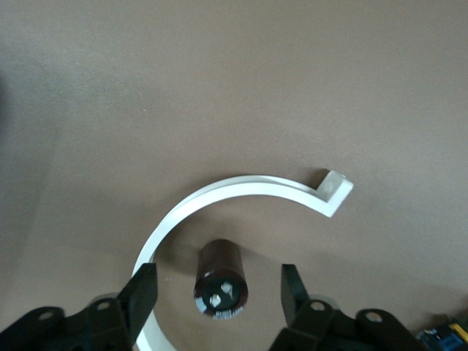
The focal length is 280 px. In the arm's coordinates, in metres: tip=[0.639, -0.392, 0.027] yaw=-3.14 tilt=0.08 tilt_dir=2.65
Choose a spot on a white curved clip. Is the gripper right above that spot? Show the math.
White curved clip: at (241, 186)
Spot straight below the gripper: (218, 285)
Gap right in the picture ≈ 0.015 m
Gap up in the picture ≈ 0.056 m
Picture right, in the arm's axes = (cos(yaw), sin(yaw)) = (cos(-3.14), sin(-3.14)) = (-1.000, -0.002)
Picture up, in the arm's axes = (-sin(yaw), cos(yaw)) = (0.002, -1.000)
Move = gap right * picture right + gap up * picture up = 0.015 * (-1.000, -0.002) + 0.056 * (0.002, -1.000) = (-0.015, -0.056) m
Goal = tip + move = (0.639, -0.392) + (-0.015, -0.056) = (0.624, -0.448) m
Length of the move = sqrt((-0.015)^2 + (-0.056)^2) = 0.058 m
Lined up (within 0.02 m)? 0.058 >= 0.02, so no
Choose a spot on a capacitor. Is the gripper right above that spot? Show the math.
Capacitor: at (221, 281)
Spot straight below the gripper: (218, 285)
Gap right in the picture ≈ 0.001 m
Gap up in the picture ≈ 0.011 m
Picture right, in the arm's axes = (cos(yaw), sin(yaw)) = (cos(-3.14), sin(-3.14)) = (-1.000, -0.002)
Picture up, in the arm's axes = (-sin(yaw), cos(yaw)) = (0.002, -1.000)
Move = gap right * picture right + gap up * picture up = 0.001 * (-1.000, -0.002) + 0.011 * (0.002, -1.000) = (-0.001, -0.011) m
Goal = tip + move = (0.639, -0.392) + (-0.001, -0.011) = (0.638, -0.403) m
Length of the move = sqrt((-0.001)^2 + (-0.011)^2) = 0.011 m
Lined up (within 0.02 m)? 0.011 < 0.02, so yes
